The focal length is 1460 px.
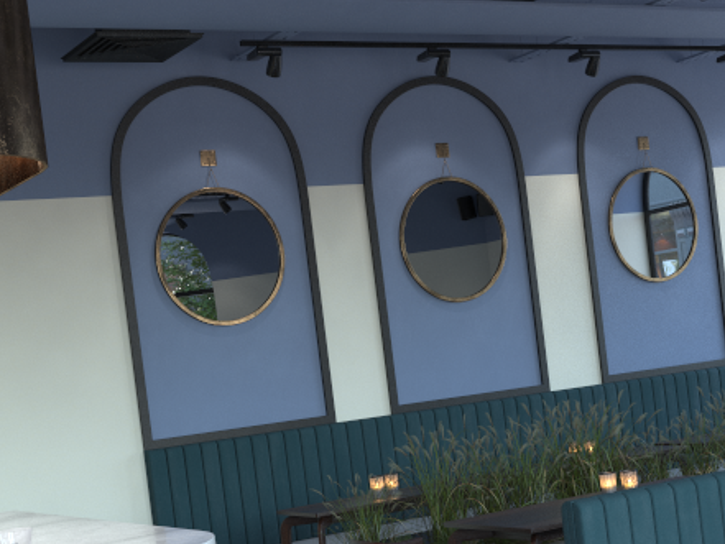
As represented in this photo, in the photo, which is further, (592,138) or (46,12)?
(592,138)

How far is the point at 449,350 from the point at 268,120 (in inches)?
76.9

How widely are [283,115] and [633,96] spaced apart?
2.91 metres

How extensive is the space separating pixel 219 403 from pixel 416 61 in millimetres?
2732

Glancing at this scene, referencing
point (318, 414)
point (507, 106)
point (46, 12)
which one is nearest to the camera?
point (46, 12)

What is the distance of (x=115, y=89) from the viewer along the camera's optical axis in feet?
29.3

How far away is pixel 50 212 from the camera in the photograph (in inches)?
341

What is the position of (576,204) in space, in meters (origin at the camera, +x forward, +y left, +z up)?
(10.52, -1.54, 0.49)

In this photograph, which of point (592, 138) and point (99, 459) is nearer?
point (99, 459)

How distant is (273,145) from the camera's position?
9.40m

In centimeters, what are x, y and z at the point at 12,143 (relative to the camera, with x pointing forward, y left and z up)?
(405, 94, 34)

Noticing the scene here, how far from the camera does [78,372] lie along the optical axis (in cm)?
863

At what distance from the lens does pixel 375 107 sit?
32.1ft

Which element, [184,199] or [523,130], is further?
[523,130]

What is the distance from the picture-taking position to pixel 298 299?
936cm

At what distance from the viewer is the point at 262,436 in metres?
9.06

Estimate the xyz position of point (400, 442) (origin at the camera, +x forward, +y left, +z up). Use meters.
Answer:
(9.52, -0.25, -1.12)

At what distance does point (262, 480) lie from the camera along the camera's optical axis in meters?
9.02

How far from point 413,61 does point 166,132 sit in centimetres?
187

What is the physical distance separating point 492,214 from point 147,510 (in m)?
3.18

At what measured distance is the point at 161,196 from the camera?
9002 mm

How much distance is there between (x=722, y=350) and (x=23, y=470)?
543 centimetres

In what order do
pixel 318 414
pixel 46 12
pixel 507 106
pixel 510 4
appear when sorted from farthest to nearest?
pixel 507 106
pixel 318 414
pixel 510 4
pixel 46 12
